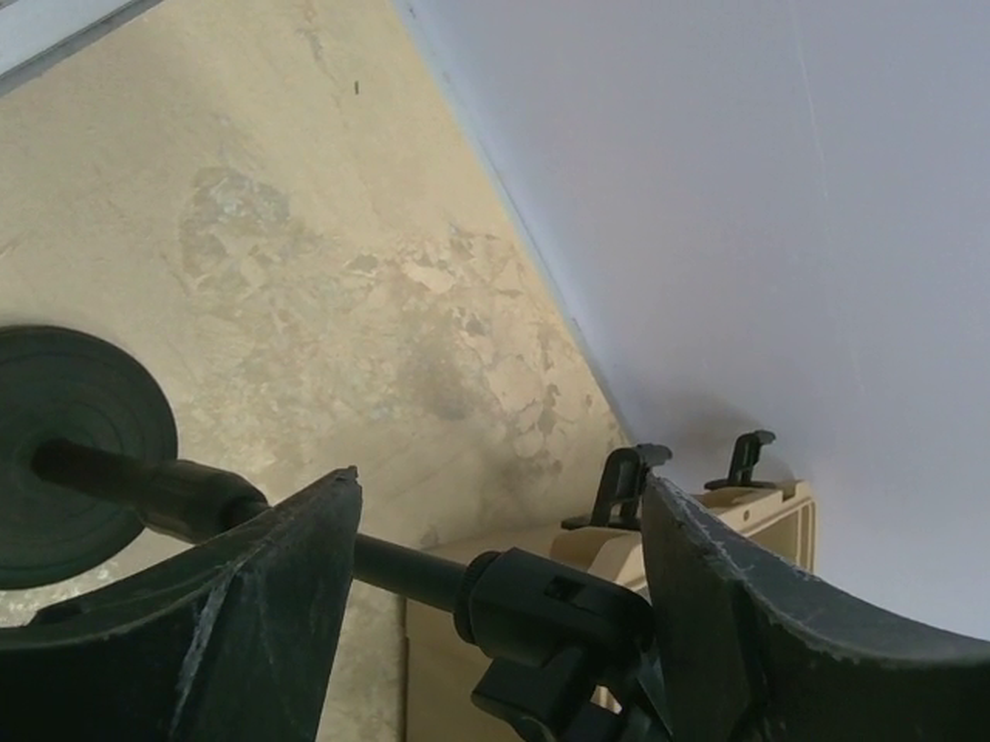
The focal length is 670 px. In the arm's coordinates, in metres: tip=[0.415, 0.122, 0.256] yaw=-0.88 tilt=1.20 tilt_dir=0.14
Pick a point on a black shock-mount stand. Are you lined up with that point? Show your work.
Black shock-mount stand: pixel (27, 470)
Spot straight below the gripper: (212, 463)
Offset right in the picture ≈ -0.019 m
Offset up in the picture ≈ -0.007 m
Picture right, in the arm's axes = (cos(yaw), sin(yaw)) = (cos(-0.88), sin(-0.88)) = (0.637, -0.771)
Picture up, in the arm's axes = (-sin(yaw), cos(yaw)) = (0.771, 0.637)
Move = offset right * picture right + offset up * picture up = -0.019 * (0.637, -0.771) + (-0.007) * (0.771, 0.637) = (-0.017, 0.010) m
Goal = tip + move = (0.415, 0.122) + (-0.017, 0.010) = (0.398, 0.132) m
Distance to move = sqrt((-0.017)^2 + 0.010^2) = 0.01972 m
Lined up (within 0.02 m)? 0.01972 < 0.02, so yes
